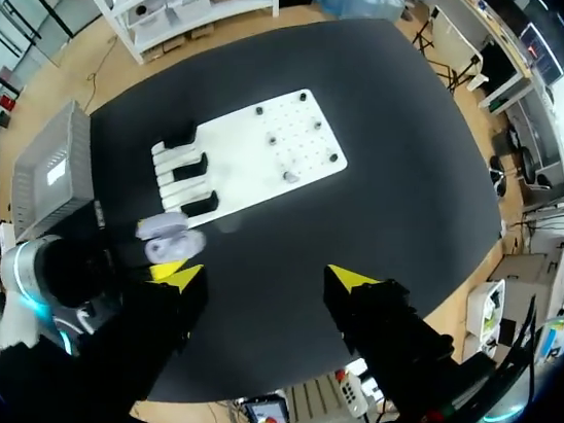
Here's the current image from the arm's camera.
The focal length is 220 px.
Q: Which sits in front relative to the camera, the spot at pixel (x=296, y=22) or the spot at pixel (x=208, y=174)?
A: The spot at pixel (x=208, y=174)
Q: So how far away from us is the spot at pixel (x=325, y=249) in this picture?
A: 32.3 centimetres
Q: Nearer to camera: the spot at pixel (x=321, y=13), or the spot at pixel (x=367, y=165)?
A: The spot at pixel (x=367, y=165)
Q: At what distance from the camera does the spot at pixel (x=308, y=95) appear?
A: 33.8 centimetres
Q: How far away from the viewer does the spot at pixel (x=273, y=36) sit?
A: 35.5 centimetres
